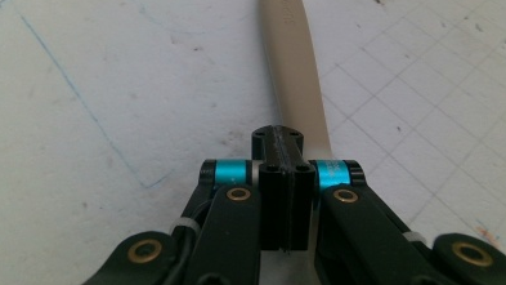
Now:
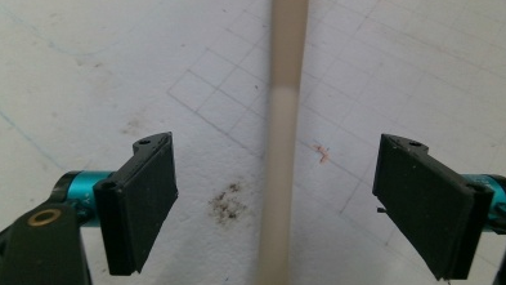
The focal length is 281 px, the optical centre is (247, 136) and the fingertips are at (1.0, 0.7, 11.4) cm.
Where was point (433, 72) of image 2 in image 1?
out of view
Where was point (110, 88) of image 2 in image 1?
[209, 81]
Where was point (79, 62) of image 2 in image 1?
[173, 39]
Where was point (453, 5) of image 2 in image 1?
out of view
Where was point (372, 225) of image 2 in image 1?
out of view
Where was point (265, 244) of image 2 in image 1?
out of view
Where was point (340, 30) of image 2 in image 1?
[502, 84]
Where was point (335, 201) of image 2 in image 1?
out of view
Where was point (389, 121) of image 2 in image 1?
out of view
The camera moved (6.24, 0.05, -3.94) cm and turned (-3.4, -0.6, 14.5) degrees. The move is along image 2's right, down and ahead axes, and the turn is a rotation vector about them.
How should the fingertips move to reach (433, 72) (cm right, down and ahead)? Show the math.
Same point in image 1: out of view, so can't triangulate
Estimated depth ≈ 16.2 cm
Right of the camera ≈ 10.9 cm
Down from the camera ≈ -3.7 cm
From the fingertips = (right, down, depth) − fingertips = (10.9, -3.7, 16.2) − (1.0, 0.7, 11.4) = (9.9, -4.4, 4.8) cm
Is that point where the fingertips would close? no
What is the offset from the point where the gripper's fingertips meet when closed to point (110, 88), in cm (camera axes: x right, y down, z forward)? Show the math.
Same point in image 1: (209, 81)
Lens distortion: small
Corrected for the turn = (209, 81) rotated by (3.4, 0.6, -14.5) degrees = (197, 75)
Parallax in x = 197 − 110 = 87 px
Pixels from centre = 197 − 247 = -50 px
Depth = (focal length × move right − pixels from centre × move ahead) ÷ parallax = (281 × 6.24 − (-50) × (-3.94)) ÷ 87 = (1753.44 − 197) ÷ 87 = 1556.44 ÷ 87 = 17.9 cm
Right of the camera = (x − centre x) × depth ÷ focal length = (110 − 247) × 17.9 ÷ 281 = -8.7 cm
Down from the camera = (y − centre y) × depth ÷ focal length = (88 − 136) × 17.9 ÷ 281 = -3.1 cm
From the fingertips = (right, down, depth) − fingertips = (-8.7, -3.1, 17.9) − (1.0, 0.7, 11.4) = (-9.7, -3.8, 6.5) cm
Is that point where the fingertips would close? no
